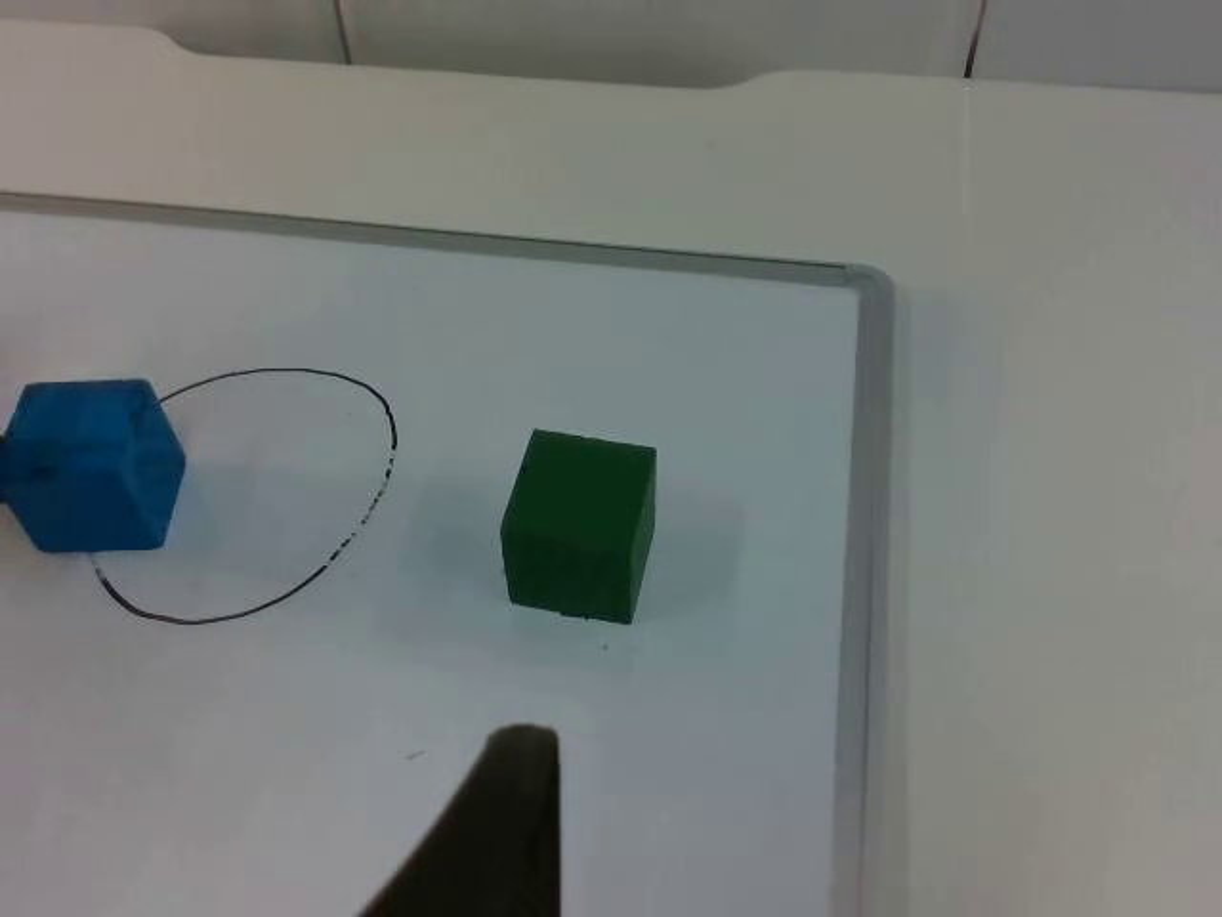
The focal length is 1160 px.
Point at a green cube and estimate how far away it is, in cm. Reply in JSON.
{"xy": [577, 526], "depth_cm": 40.4}
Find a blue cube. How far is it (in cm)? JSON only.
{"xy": [94, 465], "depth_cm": 42.9}
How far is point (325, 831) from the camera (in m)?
0.386
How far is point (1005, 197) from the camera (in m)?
0.612
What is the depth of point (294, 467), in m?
0.496
